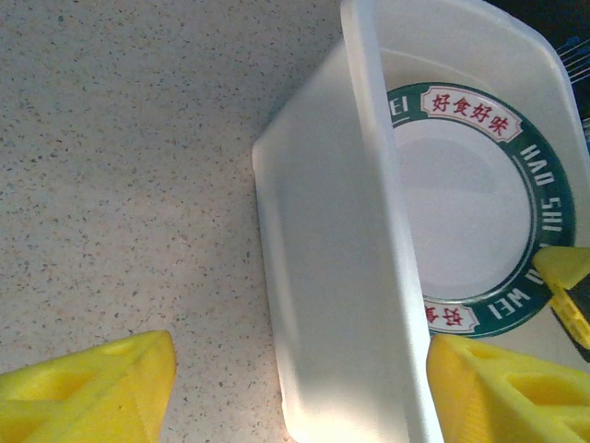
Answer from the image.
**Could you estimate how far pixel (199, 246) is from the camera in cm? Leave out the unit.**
29.1

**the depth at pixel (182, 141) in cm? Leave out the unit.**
30.1

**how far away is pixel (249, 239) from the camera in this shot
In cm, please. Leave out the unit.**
31.5

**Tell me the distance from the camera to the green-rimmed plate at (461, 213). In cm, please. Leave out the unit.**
25.8

